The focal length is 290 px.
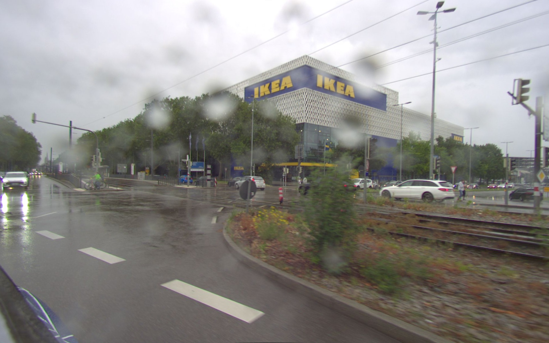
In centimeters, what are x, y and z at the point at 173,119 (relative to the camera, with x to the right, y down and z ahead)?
(-2292, -1162, 6726)

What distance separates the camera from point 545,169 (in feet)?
52.7

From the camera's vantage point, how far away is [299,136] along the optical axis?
57.0 metres

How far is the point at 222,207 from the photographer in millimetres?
13037

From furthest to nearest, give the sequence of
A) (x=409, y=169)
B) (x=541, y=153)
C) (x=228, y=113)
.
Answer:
(x=409, y=169)
(x=228, y=113)
(x=541, y=153)

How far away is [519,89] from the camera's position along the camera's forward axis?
13439 millimetres

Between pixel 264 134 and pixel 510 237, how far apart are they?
46.1 metres

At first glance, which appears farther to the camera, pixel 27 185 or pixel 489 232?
pixel 27 185

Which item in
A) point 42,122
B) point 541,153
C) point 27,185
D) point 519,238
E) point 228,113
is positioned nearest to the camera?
point 519,238

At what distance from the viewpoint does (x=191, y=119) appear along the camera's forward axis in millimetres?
65360

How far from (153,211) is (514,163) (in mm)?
23285

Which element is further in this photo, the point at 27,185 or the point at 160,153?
the point at 160,153

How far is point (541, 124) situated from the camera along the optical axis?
16.1m

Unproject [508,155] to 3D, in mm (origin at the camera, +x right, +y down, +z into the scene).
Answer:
(16594, -1057, 19890)

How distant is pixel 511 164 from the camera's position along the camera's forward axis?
19.7 m

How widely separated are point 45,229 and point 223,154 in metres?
53.4

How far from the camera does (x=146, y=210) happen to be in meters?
12.2

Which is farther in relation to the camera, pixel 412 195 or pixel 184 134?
pixel 184 134

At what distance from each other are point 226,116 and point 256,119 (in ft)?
44.7

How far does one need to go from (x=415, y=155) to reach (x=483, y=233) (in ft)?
235

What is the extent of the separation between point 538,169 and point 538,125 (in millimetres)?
2410

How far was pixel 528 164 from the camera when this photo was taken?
16.5 m

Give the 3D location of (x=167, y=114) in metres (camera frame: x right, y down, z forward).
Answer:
(-24.65, -13.16, 68.42)
